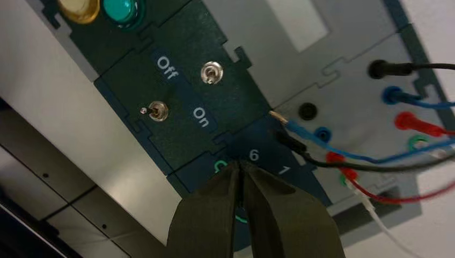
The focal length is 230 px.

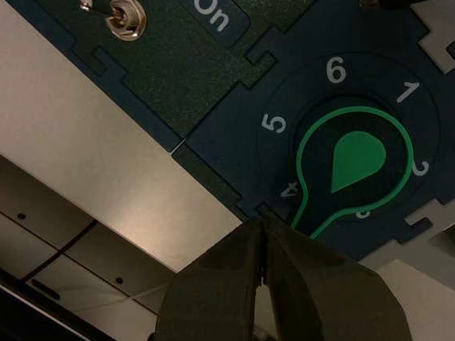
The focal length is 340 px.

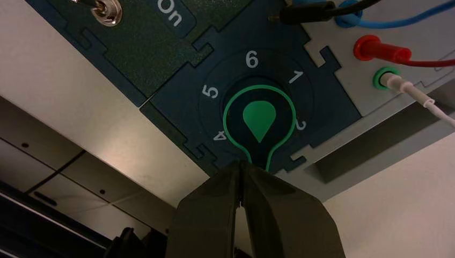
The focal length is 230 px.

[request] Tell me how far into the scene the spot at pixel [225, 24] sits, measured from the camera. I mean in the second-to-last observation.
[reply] ~131 millimetres
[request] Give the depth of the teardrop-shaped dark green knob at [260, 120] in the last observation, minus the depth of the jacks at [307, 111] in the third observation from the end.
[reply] -46 millimetres
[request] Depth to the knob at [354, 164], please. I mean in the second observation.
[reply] ~121 millimetres
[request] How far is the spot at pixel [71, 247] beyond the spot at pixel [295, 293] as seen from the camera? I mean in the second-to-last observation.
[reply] ~344 millimetres
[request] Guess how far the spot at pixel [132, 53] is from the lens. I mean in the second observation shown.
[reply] ~144 millimetres
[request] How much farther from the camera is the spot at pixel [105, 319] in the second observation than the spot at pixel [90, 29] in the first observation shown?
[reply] 264 millimetres
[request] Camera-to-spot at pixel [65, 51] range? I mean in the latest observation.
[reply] ~225 millimetres
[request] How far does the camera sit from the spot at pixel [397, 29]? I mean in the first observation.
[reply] ~156 millimetres
